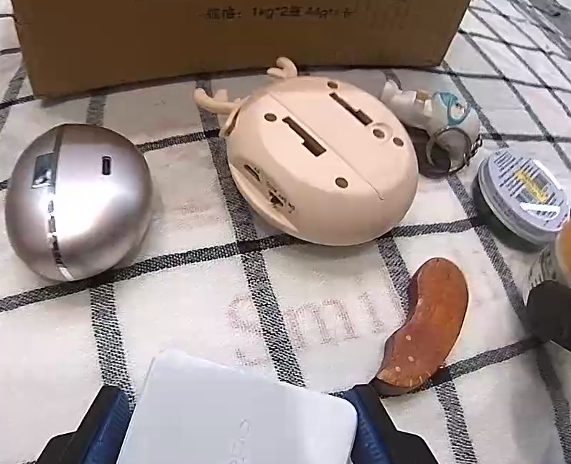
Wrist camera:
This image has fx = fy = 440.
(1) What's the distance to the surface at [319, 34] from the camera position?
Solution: 0.206 metres
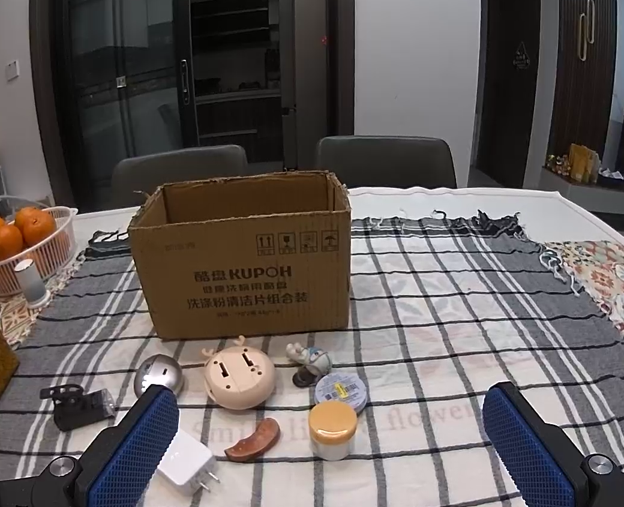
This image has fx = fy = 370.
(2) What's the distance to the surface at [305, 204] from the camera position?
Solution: 0.499 metres
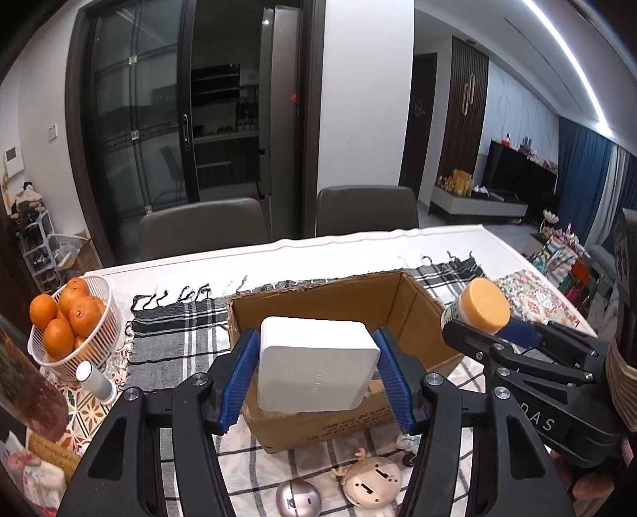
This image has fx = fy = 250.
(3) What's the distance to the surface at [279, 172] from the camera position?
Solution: 1.547 metres
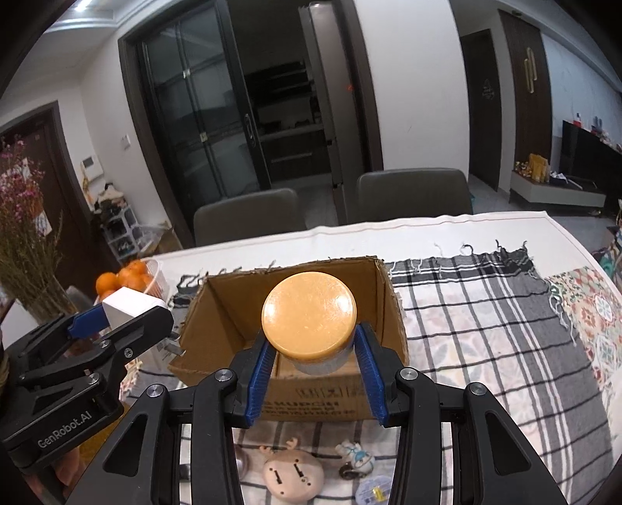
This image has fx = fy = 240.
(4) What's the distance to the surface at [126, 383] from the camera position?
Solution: 0.339 metres
